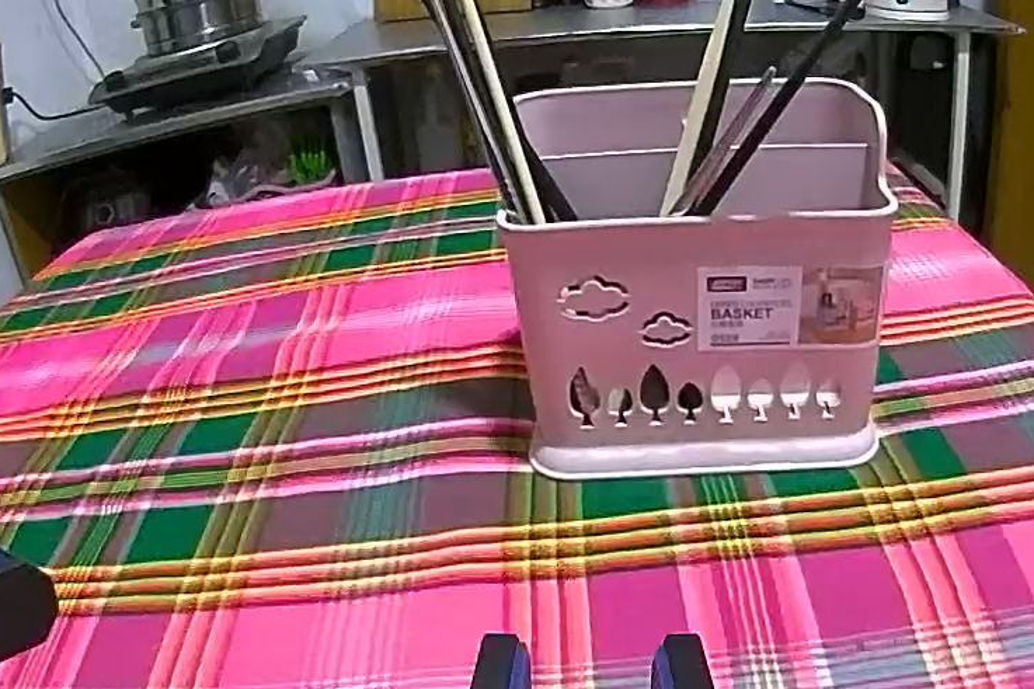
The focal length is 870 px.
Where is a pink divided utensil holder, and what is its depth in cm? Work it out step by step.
Pixel: (685, 345)
Edges: (513, 286), (888, 269)
Size in pixels = √((888 - 513)² + (286 - 269)²) = 375 px
True size ≈ 14.0 cm
Depth = focal length × true size / size in pixels = 870 × 14.0 / 375 = 32.5 cm
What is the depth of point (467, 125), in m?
1.601
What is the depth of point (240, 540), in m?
0.345
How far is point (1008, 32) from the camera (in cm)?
119.9
